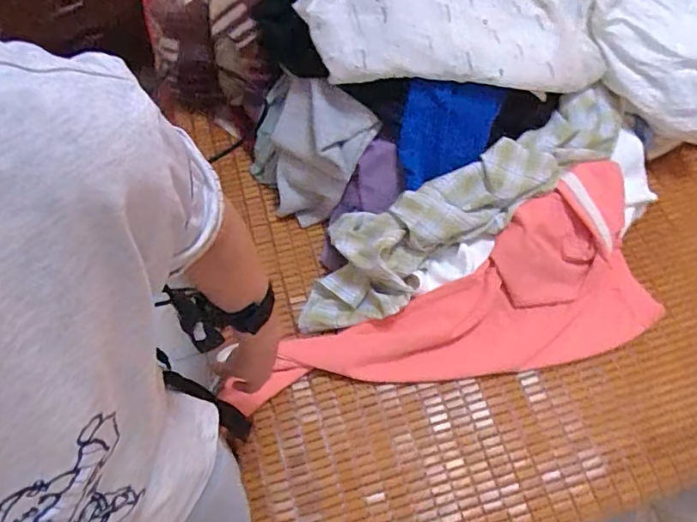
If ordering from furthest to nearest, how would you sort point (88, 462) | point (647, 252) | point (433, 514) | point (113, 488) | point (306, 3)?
point (647, 252), point (306, 3), point (433, 514), point (113, 488), point (88, 462)

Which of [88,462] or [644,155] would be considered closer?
[88,462]

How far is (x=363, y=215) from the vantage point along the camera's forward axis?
3.025 feet

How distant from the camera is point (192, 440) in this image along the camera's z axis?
0.538 m

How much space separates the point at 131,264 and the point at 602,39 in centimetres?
95.2

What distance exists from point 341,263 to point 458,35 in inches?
16.28

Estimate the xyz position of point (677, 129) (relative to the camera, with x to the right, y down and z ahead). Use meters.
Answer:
(0.583, -0.234, 0.959)

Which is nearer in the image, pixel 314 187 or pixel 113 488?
pixel 113 488

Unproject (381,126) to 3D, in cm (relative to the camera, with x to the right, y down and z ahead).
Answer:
(5.5, -22.4, 90.2)

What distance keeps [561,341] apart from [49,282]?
830 mm

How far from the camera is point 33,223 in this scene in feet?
0.622

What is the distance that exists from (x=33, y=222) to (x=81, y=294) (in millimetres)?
38

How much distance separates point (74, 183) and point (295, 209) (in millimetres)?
842

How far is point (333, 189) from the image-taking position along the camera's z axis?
3.117 feet

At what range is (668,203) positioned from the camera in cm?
101.2

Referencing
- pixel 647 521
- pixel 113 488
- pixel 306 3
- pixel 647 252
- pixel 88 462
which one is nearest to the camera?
pixel 88 462

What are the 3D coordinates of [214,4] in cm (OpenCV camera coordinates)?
(-25.2, -48.3, 101.8)

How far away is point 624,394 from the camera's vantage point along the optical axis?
2.794ft

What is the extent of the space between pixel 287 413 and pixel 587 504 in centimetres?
46.3

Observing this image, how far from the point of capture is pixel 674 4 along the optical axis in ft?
3.010

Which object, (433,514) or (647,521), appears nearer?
(433,514)

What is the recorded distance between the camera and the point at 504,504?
788 mm

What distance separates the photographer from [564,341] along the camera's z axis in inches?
34.75
